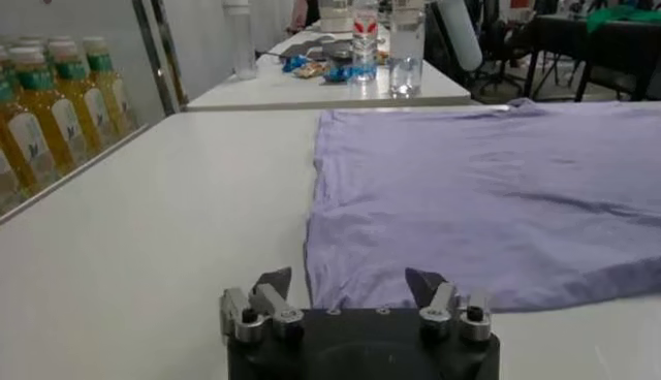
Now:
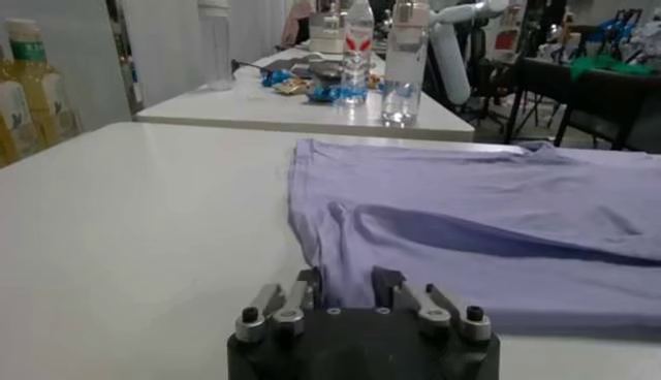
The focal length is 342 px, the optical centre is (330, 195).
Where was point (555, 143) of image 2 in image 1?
[575, 100]
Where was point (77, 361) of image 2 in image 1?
[211, 246]
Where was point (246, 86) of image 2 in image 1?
[269, 73]
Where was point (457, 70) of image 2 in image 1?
[466, 37]
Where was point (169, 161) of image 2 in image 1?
[225, 138]
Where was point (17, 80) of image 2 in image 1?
[96, 86]
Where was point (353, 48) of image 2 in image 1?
[361, 31]
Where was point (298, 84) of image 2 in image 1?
[315, 67]
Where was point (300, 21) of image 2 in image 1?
[308, 1]
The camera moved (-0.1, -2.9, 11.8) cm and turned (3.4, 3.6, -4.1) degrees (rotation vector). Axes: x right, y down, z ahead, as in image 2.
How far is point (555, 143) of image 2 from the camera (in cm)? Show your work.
In image 1: (575, 100)
Lens distortion: small
With the camera's turn undone = (575, 100) rotated by (-3.4, -3.6, 4.1) degrees = (546, 141)
Shift in x = 546 - 555 = -9 px, too small to triangulate
Estimated depth ≈ 304.9 cm
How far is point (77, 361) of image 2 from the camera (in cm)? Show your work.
In image 1: (211, 246)
Lens distortion: small
With the camera's turn undone = (211, 246) rotated by (-3.4, -3.6, 4.1) degrees = (181, 259)
Shift in x = 181 - 77 = 104 px
Pixels from centre = 181 - 330 = -149 px
Depth = (focal length · move right - pixels from centre · move ahead) / shift = (342 · (-0.1) - (-149) · 11.8) / 104 = (-34.2 - (-1758.2)) / 104 = 1724 / 104 = 16.6 cm
